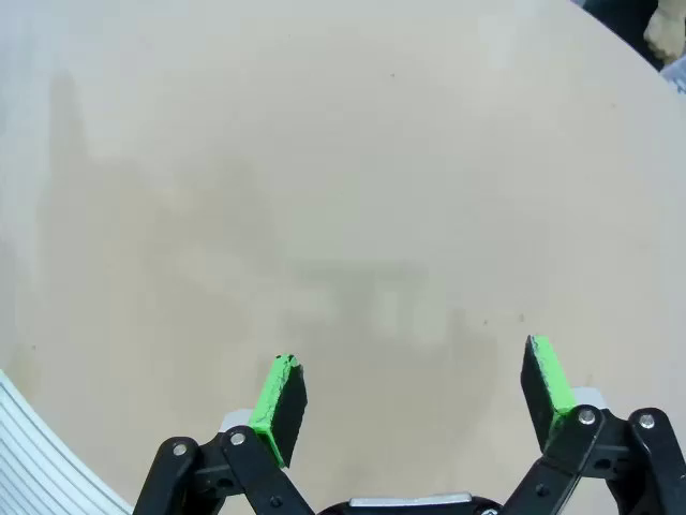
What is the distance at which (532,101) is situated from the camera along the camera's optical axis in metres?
0.273

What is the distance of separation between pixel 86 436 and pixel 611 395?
0.411 metres

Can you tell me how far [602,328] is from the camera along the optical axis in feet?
0.806

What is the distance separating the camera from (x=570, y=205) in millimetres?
260

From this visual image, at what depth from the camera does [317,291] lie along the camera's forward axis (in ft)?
0.845

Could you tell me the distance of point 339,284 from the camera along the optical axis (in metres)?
0.258

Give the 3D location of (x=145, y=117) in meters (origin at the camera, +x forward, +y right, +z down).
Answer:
(0.284, -0.161, -0.127)

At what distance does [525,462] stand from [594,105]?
300 millimetres

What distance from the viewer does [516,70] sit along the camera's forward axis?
0.911 ft

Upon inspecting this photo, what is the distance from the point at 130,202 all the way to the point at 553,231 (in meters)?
0.321

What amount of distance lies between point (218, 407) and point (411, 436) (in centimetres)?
13.2

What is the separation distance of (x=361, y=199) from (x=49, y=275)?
10.33 inches

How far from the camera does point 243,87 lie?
0.284 metres

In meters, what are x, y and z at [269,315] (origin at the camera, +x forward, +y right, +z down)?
(0.256, -0.045, 0.031)

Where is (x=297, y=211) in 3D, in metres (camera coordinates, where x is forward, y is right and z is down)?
(0.266, -0.027, -0.039)

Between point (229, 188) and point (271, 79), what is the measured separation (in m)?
0.096

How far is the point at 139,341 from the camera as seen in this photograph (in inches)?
10.07

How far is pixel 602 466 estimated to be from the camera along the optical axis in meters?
0.078
